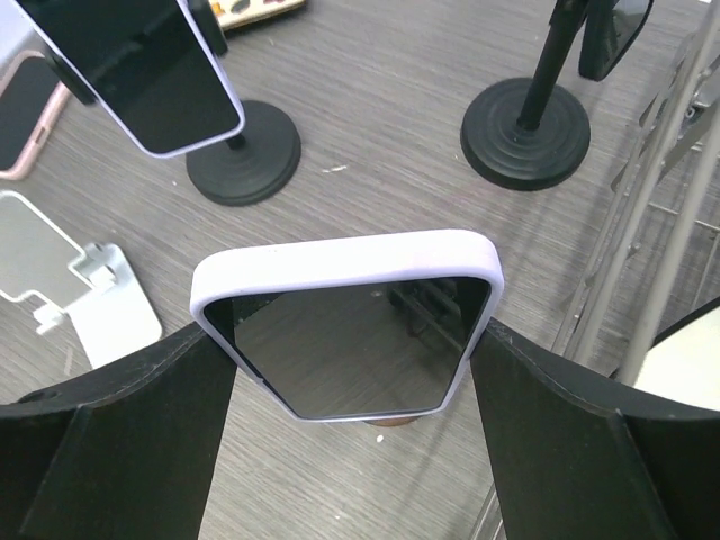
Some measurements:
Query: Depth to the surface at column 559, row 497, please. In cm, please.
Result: Approximately 7.8 cm.
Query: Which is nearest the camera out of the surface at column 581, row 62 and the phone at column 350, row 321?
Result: The phone at column 350, row 321.
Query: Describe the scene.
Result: A dark gripper holds a phone with a pale lavender edge above a wood-grain surface. Around it are other phones, black stands with round bases and a white stand. A metal wire rack runs along the right side.
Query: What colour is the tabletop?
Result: The tabletop is grey.
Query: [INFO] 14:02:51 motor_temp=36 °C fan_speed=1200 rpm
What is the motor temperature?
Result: 36 °C
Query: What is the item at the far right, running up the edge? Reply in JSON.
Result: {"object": "metal wire rack"}
